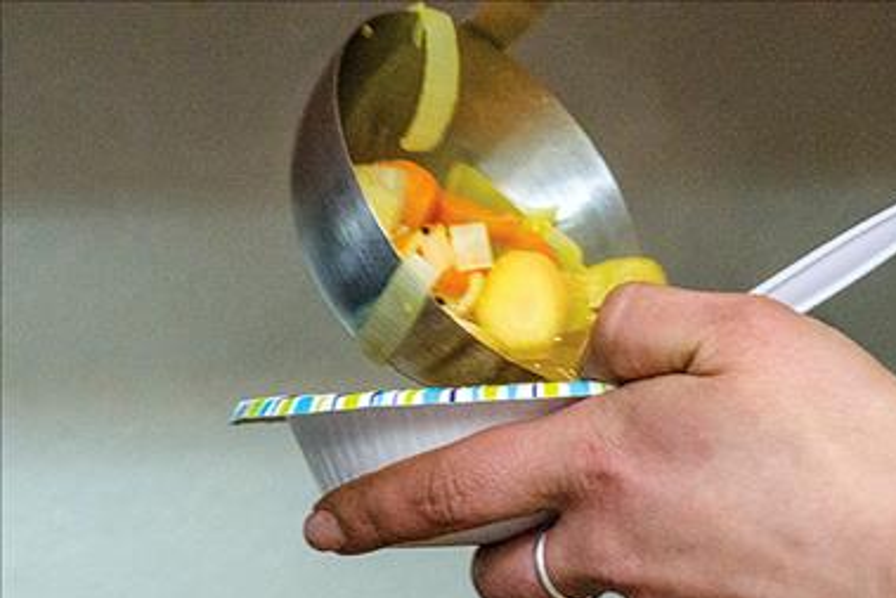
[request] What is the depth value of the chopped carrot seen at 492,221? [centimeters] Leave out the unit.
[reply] 87.0
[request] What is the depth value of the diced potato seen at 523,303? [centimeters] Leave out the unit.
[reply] 82.2
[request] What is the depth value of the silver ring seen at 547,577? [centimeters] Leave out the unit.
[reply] 77.3
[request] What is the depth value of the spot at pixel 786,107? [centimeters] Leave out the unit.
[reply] 115.0
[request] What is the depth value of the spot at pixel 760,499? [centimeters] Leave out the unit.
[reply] 72.6
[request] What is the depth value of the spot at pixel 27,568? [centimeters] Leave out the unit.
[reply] 111.7
